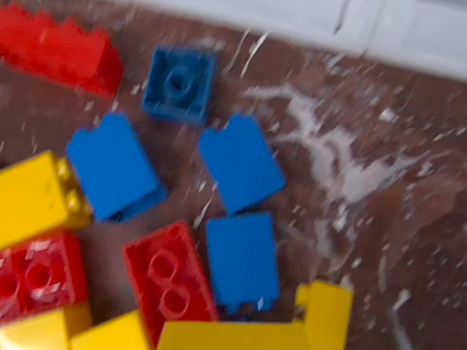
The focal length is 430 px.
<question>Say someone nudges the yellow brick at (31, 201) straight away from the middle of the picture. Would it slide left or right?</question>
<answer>Left.</answer>
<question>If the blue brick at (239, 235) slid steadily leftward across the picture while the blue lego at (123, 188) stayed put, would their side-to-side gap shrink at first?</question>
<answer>Yes.</answer>
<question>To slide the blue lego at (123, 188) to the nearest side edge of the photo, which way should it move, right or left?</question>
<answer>Left.</answer>
